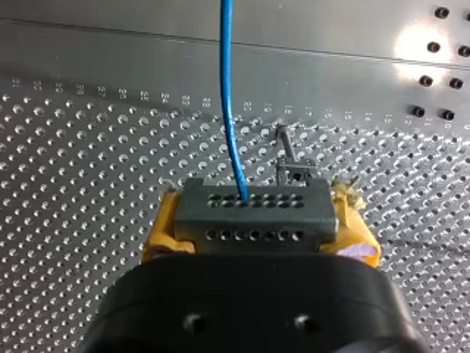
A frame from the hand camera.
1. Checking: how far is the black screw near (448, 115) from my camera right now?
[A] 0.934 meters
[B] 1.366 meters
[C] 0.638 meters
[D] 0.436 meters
D
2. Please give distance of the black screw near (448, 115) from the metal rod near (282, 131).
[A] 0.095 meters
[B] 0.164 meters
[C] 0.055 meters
B
